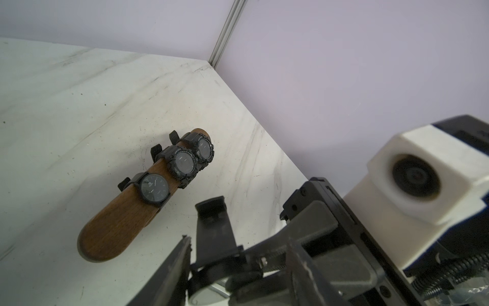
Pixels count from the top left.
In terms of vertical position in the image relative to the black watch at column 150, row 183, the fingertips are further down.
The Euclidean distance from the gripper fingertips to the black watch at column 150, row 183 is 191 mm.
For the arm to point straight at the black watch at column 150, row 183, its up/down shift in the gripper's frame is 57 mm down.
